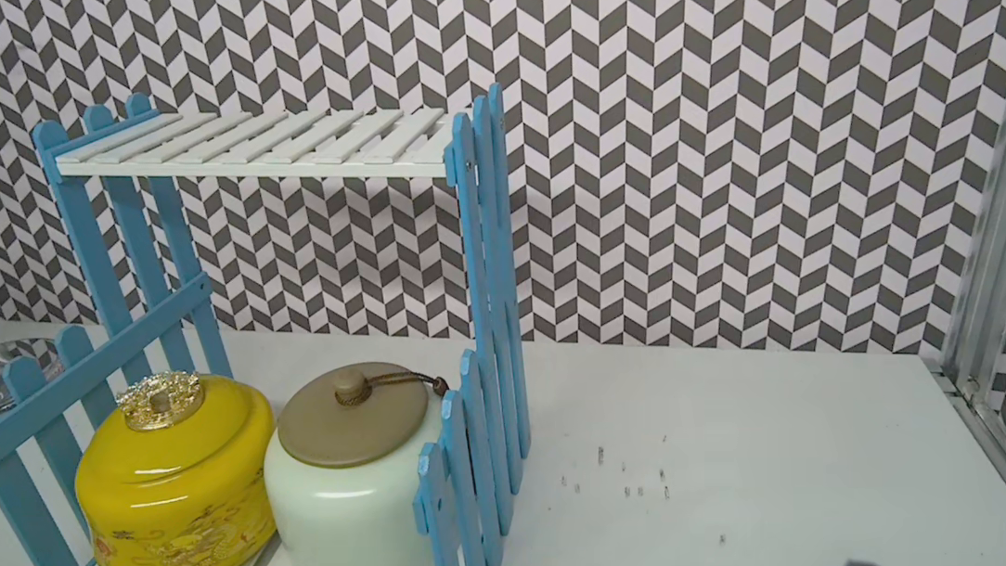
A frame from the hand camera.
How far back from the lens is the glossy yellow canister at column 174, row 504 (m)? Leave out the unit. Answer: 0.391
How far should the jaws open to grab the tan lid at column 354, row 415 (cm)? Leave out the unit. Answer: 5.9
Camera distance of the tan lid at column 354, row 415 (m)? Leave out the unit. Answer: 0.395
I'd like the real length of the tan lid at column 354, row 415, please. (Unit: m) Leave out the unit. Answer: 0.097
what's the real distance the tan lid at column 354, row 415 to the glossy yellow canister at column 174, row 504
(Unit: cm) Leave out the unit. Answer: 12.4
